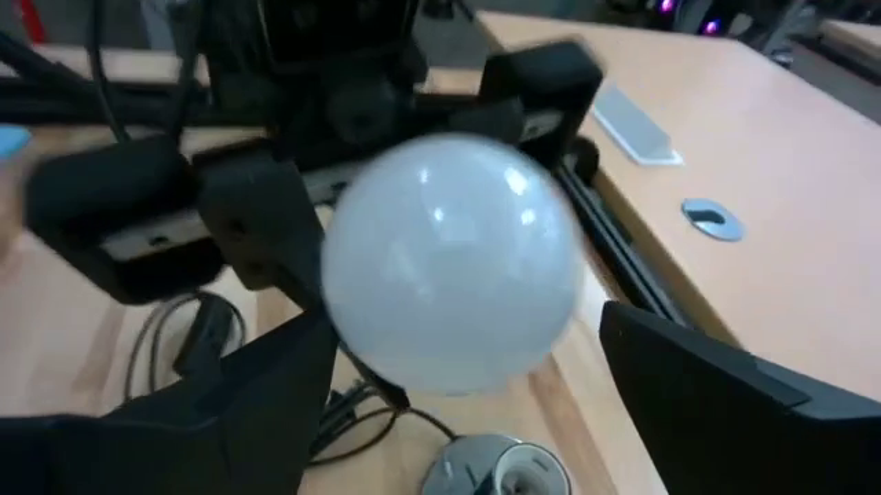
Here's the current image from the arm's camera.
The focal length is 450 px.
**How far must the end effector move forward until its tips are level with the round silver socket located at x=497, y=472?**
Around 6.9 cm forward.

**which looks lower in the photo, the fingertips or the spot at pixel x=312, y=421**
The spot at pixel x=312, y=421 is lower in the photo.

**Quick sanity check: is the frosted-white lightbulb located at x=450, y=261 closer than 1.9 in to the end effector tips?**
yes

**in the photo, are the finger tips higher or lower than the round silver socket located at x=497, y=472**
The finger tips are higher in the photo.

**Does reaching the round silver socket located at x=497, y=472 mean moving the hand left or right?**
right

